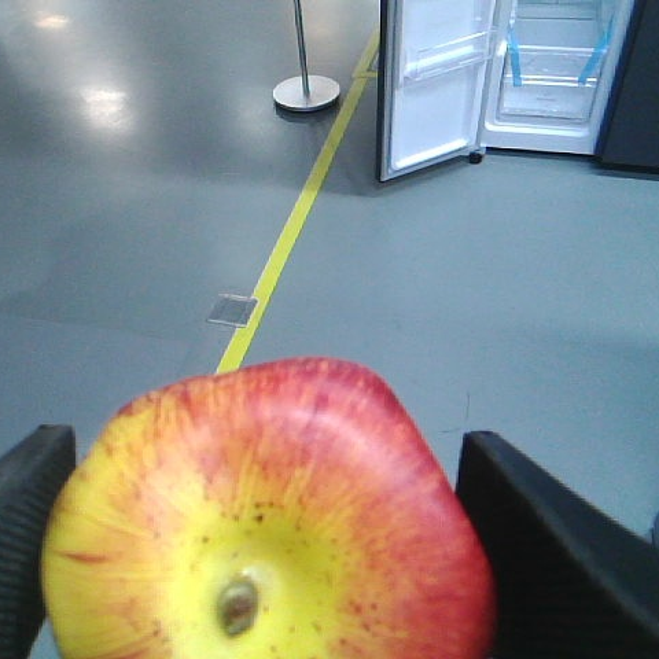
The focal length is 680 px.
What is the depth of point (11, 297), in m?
2.008
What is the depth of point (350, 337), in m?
1.761
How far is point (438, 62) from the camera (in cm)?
194.1
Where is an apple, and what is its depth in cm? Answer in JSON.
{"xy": [256, 511], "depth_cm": 9.8}
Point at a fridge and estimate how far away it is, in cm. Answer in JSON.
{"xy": [475, 74], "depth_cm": 205.9}
